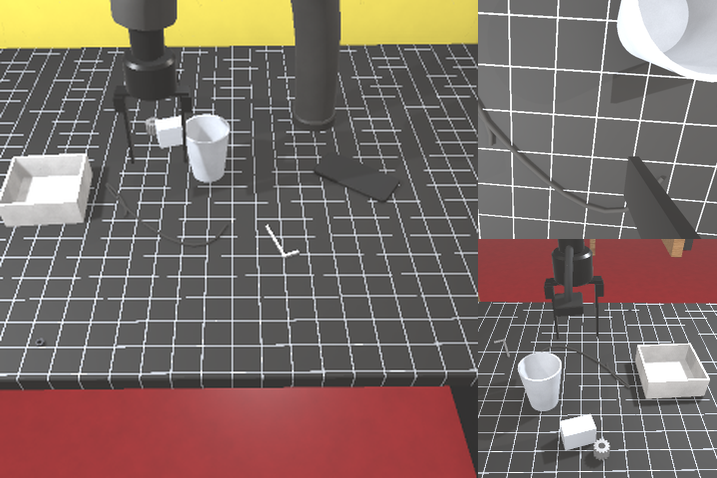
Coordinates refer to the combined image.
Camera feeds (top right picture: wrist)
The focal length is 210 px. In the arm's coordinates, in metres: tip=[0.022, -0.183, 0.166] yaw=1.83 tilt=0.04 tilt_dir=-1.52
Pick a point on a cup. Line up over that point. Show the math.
Cup: at (689, 36)
Going straight down, the gripper lands at: (561, 122)
Offset right in the picture ~ 0.096 m
Offset up in the picture ~ 0.072 m
Picture right, in the arm's axes = (cos(yaw), sin(yaw)) = (cos(1.83), sin(1.83)) = (-0.256, 0.967)
Picture up, in the arm's axes = (-sin(yaw), cos(yaw)) = (-0.967, -0.256)
Move = offset right * picture right + offset up * picture up = 0.096 * (-0.256, 0.967) + 0.072 * (-0.967, -0.256) = (-0.094, 0.074) m
Goal = tip + move = (0.022, -0.183) + (-0.094, 0.074) = (-0.072, -0.109) m
Length of the move = sqrt((-0.094)**2 + 0.074**2) = 0.120 m
Lined up to begin with (within 0.02 m)? 0.120 >= 0.02, so no
